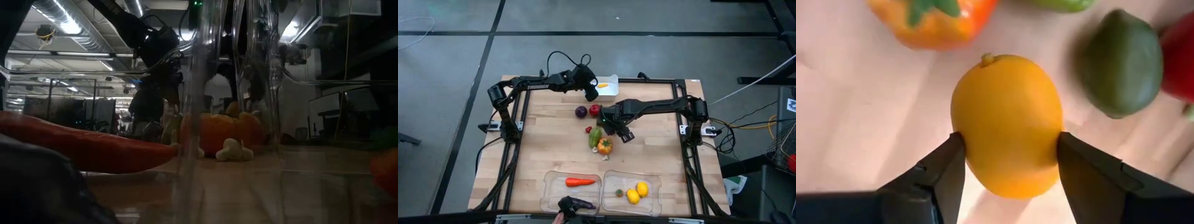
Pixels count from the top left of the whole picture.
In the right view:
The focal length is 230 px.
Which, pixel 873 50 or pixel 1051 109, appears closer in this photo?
pixel 1051 109

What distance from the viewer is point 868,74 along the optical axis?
0.177 metres

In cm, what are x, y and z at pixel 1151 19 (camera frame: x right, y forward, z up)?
(12.8, 19.3, 7.6)

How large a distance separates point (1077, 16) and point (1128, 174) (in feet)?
0.494

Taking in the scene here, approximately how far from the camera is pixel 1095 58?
161 millimetres

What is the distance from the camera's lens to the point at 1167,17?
0.194 metres

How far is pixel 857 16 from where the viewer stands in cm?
16.4

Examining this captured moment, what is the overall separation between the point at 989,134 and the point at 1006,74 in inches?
1.08

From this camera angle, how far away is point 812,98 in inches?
6.99

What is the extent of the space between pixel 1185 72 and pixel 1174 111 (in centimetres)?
7.4

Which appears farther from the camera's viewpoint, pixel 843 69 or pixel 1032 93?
pixel 843 69

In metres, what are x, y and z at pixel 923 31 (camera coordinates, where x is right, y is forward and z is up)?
(-0.038, 0.122, 0.043)

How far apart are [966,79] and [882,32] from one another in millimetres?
103

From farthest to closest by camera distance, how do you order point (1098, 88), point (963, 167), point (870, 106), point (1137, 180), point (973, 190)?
point (973, 190), point (870, 106), point (1098, 88), point (963, 167), point (1137, 180)

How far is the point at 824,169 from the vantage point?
196 millimetres

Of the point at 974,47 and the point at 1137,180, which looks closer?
the point at 1137,180

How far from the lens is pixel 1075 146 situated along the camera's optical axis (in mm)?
91

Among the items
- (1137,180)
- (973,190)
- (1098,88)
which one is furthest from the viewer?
(973,190)

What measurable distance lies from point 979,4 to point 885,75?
10.1 centimetres

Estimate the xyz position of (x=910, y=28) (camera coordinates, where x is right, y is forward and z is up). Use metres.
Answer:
(-0.045, 0.121, 0.044)

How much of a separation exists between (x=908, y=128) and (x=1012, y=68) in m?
0.125

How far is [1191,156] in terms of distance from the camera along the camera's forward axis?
232 mm

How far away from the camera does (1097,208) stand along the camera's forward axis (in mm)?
73
